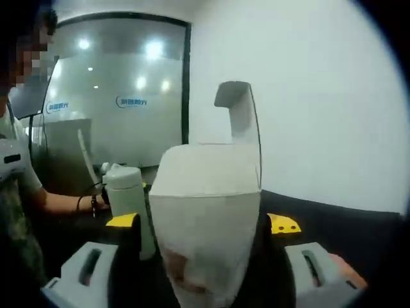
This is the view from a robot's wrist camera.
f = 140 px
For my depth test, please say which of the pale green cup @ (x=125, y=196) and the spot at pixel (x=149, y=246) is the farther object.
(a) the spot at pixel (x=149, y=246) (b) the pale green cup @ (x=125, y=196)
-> (a)
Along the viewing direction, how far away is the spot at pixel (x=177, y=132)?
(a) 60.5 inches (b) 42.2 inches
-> (b)
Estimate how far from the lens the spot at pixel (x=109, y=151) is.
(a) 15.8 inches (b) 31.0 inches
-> (b)
